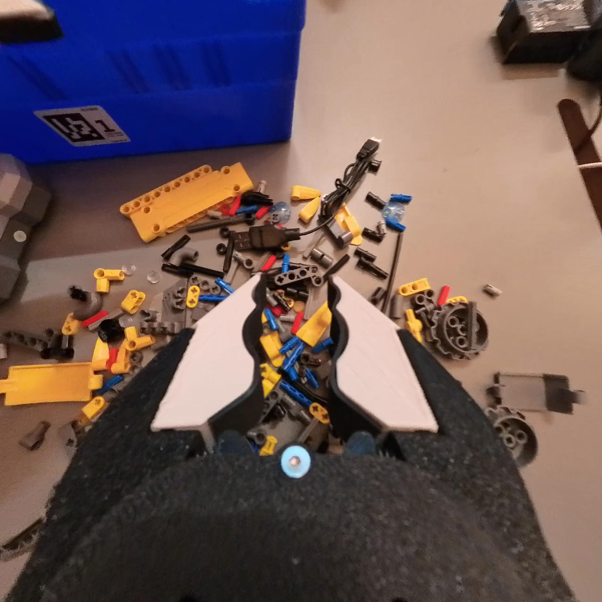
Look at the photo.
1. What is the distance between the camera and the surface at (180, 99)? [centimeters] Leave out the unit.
15.4
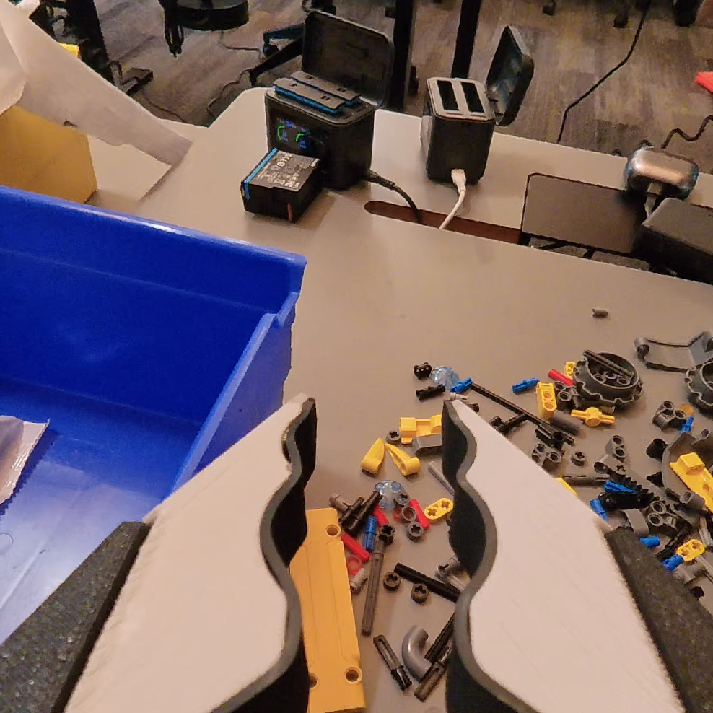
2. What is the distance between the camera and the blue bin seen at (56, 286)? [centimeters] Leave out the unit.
27.0
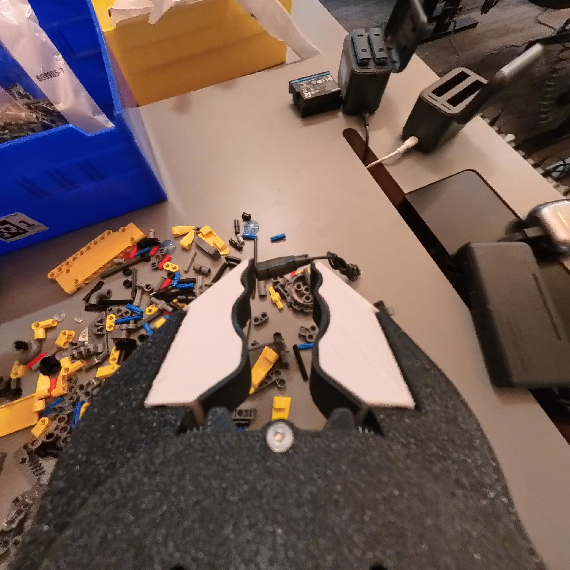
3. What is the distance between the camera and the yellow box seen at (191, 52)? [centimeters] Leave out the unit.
34.6
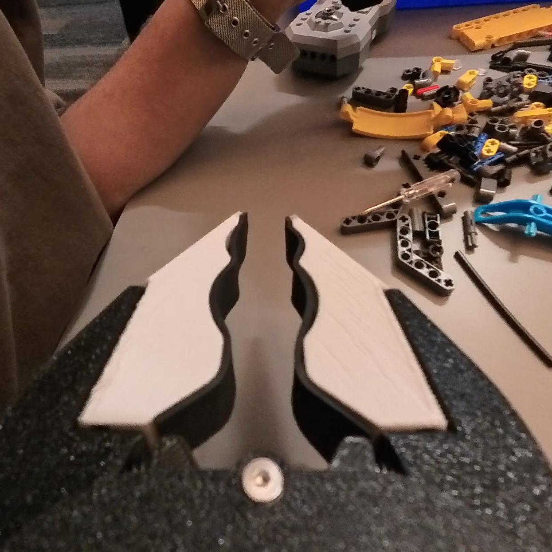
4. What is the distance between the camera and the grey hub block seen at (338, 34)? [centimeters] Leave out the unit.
25.1
